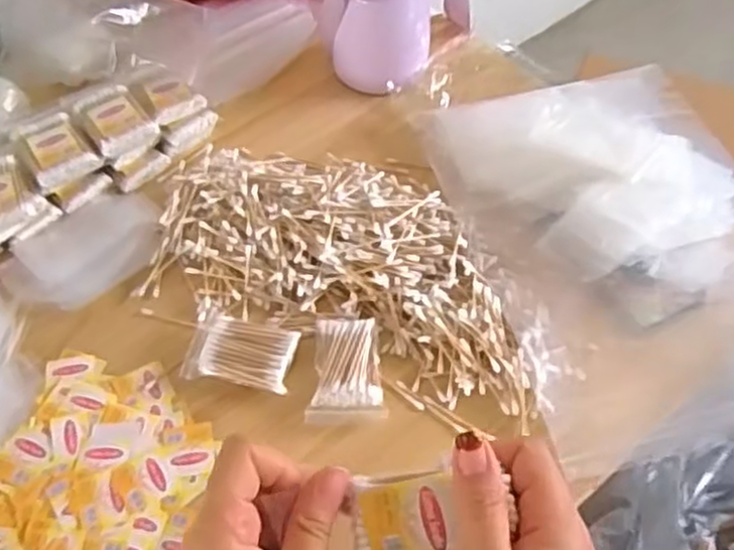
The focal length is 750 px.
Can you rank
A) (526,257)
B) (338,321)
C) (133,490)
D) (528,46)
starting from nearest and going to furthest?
(133,490), (338,321), (526,257), (528,46)

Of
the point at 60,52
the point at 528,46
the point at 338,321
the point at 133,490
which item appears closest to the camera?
the point at 133,490

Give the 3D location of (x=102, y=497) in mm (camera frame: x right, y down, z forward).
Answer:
(-200, 166, 569)

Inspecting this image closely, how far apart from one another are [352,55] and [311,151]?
11.0 cm

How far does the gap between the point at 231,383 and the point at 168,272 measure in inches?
4.96

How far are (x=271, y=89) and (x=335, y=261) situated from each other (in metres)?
0.259

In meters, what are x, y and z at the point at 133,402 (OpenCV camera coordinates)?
(-0.191, 0.103, 0.614)

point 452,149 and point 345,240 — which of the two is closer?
point 345,240

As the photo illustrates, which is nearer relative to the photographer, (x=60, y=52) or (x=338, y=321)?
(x=338, y=321)

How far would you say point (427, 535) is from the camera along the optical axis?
338 millimetres

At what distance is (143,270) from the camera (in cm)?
68.2

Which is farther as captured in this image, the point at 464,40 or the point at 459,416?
the point at 464,40

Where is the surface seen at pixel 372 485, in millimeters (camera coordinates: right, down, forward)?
(2, 96, 348)

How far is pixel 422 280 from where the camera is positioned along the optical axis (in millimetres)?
654

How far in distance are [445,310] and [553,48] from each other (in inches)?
41.87

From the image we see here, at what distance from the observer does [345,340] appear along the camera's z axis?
62.4cm

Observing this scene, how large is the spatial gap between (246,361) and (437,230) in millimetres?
206

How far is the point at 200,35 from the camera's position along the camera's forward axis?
0.811 m

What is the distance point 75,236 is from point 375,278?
28.8cm

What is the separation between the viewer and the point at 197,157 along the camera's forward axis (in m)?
0.749

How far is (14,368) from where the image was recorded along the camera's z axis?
2.062 feet

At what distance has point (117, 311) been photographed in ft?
2.204

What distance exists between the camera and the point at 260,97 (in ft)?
2.649
